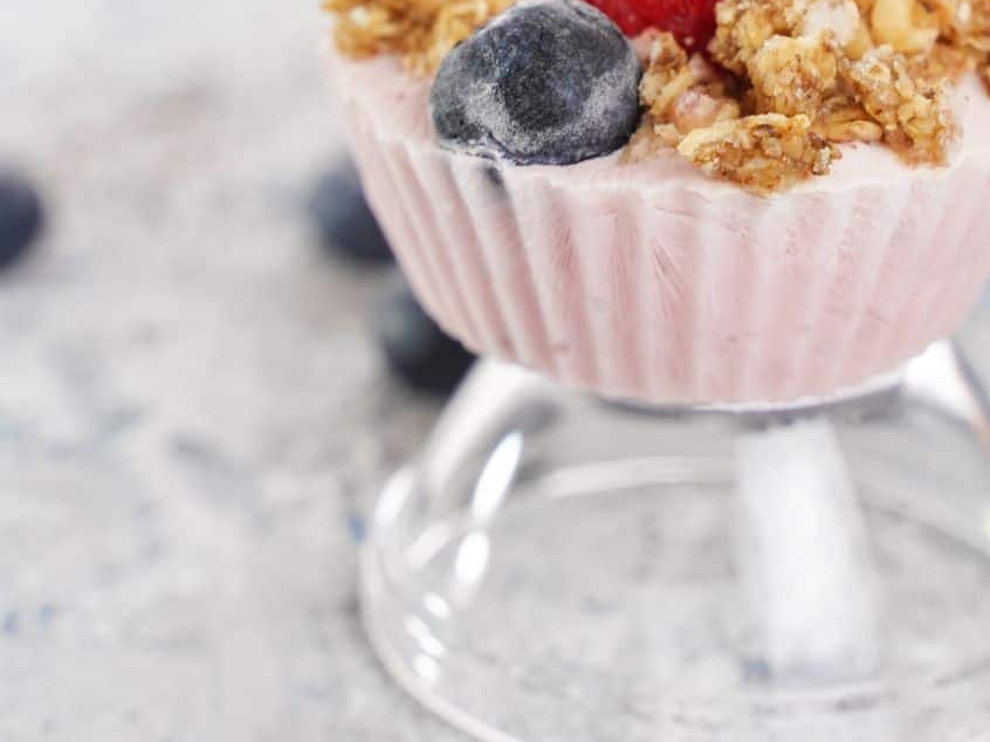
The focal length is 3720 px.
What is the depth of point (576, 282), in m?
0.31
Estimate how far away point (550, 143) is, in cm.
30.6
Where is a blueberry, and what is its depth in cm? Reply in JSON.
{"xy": [540, 86], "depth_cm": 30.4}
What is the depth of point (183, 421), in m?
0.37
